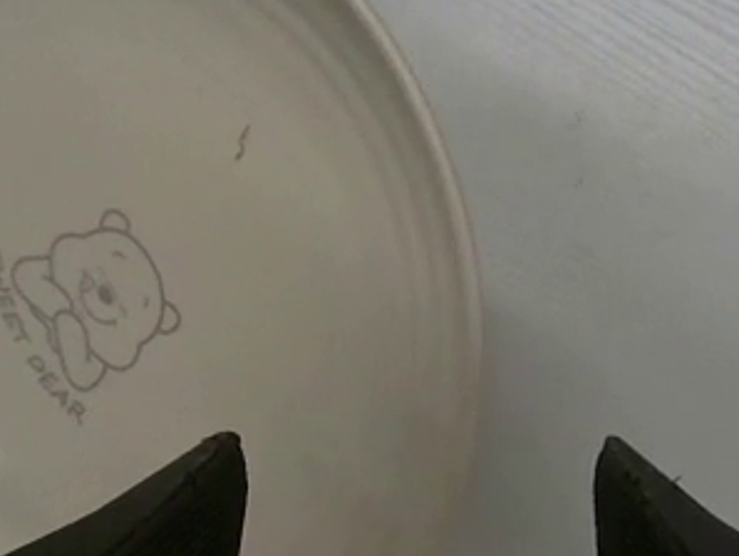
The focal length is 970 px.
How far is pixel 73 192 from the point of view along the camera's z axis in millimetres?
219

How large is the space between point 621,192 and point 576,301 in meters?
0.052

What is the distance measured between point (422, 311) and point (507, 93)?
26.8 centimetres

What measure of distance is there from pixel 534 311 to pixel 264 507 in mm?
246

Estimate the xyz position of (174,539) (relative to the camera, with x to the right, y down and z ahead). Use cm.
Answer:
(-2.2, 3.0, 11.0)

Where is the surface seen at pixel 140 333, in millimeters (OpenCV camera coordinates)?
(-51, 13, 221)

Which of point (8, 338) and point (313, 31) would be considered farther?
point (8, 338)

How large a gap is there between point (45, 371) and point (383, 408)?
0.276 ft

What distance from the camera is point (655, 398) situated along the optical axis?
427 mm

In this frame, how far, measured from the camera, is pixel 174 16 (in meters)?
0.201

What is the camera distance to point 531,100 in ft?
1.420

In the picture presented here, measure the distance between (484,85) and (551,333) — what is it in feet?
0.378

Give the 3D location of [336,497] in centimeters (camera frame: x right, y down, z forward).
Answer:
(-0.7, 4.7, 20.7)

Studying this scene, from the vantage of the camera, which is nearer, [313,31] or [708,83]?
[313,31]

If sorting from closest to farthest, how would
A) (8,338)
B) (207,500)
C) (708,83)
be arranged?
1. (207,500)
2. (8,338)
3. (708,83)

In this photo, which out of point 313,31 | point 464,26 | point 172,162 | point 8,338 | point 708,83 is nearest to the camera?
point 313,31

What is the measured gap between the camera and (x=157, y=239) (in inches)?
8.42

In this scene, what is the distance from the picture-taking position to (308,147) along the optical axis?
19.6 cm

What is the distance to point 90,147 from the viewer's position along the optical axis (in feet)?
0.705

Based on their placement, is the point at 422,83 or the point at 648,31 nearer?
the point at 648,31

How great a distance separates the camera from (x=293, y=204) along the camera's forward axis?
201mm

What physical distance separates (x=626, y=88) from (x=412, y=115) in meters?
0.270

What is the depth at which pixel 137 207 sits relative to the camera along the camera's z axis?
0.702ft
